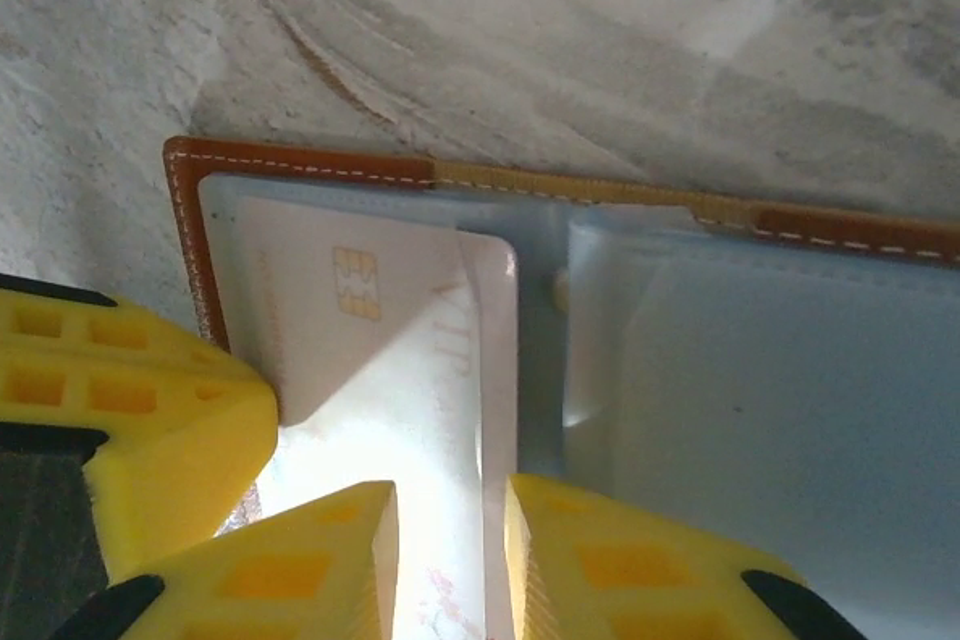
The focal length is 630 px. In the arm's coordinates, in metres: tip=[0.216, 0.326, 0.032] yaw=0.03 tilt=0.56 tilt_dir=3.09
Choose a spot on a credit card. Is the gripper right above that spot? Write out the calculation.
Credit card: at (396, 348)
Where the gripper would land: (479, 472)
Gap right in the picture: about -0.015 m
Gap up in the picture: about 0.018 m
Picture right, in the arm's axes = (cos(yaw), sin(yaw)) = (cos(0.03), sin(0.03)) = (1.000, 0.030)
Picture up, in the arm's axes = (-sin(yaw), cos(yaw)) = (-0.030, 1.000)
Move = gap right * picture right + gap up * picture up = -0.015 * (1.000, 0.030) + 0.018 * (-0.030, 1.000) = (-0.016, 0.018) m
Target = tip + move = (0.216, 0.326) + (-0.016, 0.018) = (0.200, 0.344) m
Distance to move = sqrt((-0.016)^2 + 0.018^2) = 0.024 m
Lined up (within 0.02 m)? 0.024 >= 0.02, so no
